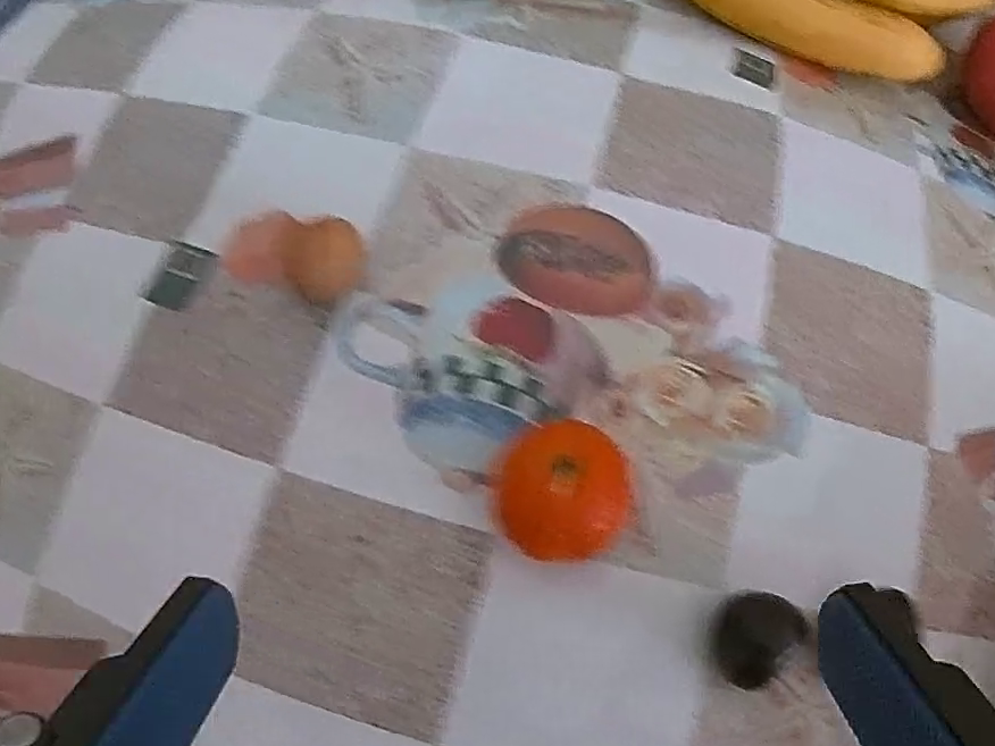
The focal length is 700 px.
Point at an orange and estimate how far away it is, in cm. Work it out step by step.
Location: (562, 479)
Opposite edges: (564, 419), (564, 561)
Span in pixels = 561 − 419 = 142 px
Real span ≈ 3.7 cm
Depth = focal length × real span / span in pixels = 700 × 3.7 / 142 = 18.2 cm
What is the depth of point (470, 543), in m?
0.192
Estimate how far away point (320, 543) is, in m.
0.189
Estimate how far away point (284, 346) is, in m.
0.212
